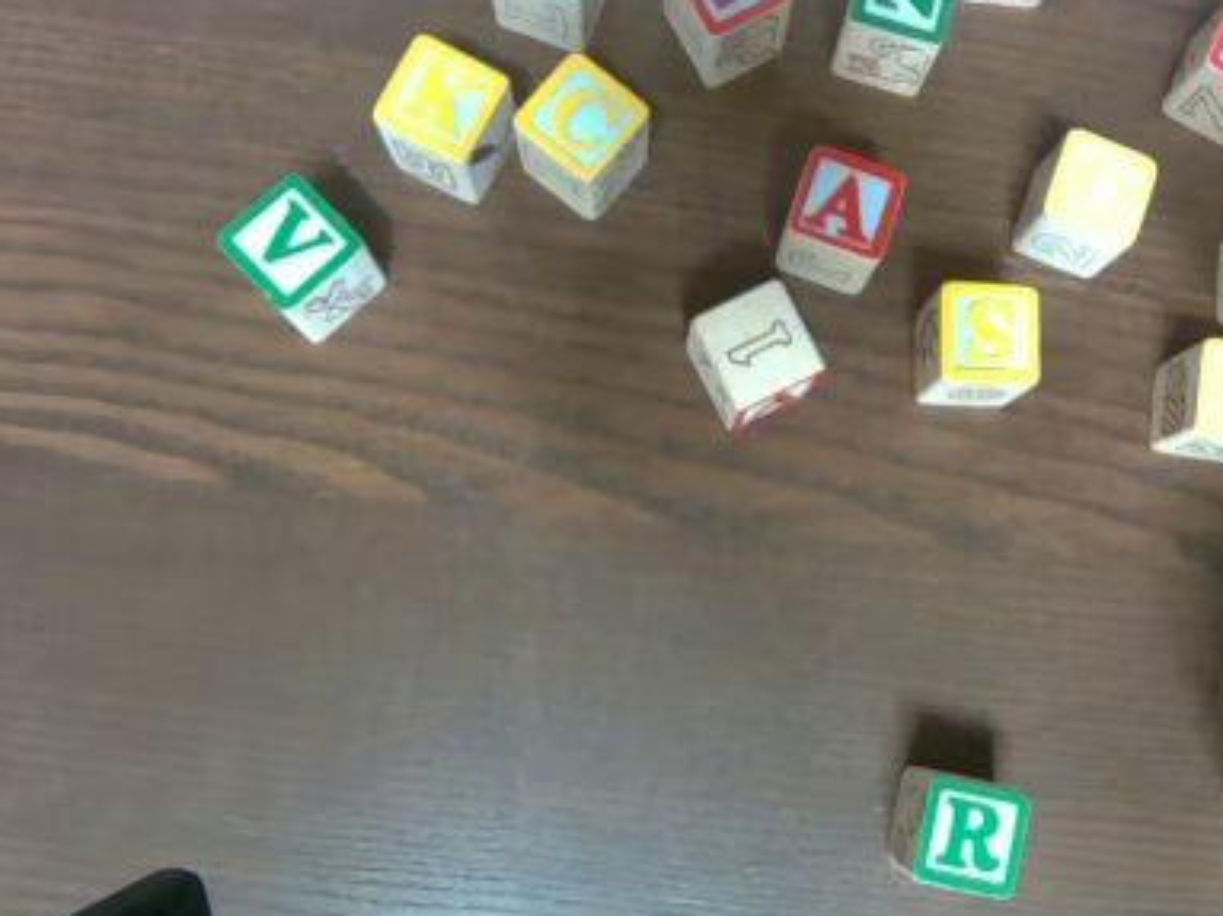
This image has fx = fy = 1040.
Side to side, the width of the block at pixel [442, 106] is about 3.7 centimeters.
